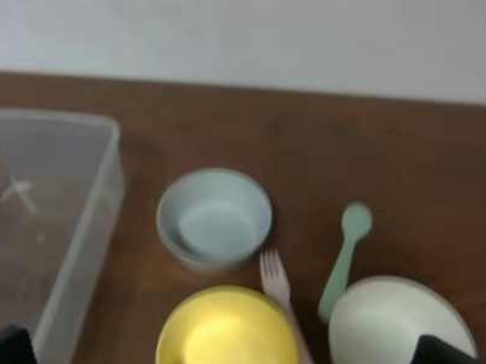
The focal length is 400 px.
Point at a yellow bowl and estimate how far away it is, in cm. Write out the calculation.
Location: (227, 358)
Edges: (156, 360), (297, 360)
Apparent size = 297 - 156 = 141 px
Physical size ~ 11.8 cm
Depth = focal length * physical size / apparent size = 400 * 11.8 / 141 = 33.5 cm
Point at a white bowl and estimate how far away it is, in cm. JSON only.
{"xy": [397, 347], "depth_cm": 36.7}
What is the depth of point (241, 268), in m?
0.42
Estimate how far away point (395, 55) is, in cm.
50.6
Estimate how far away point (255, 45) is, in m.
0.53
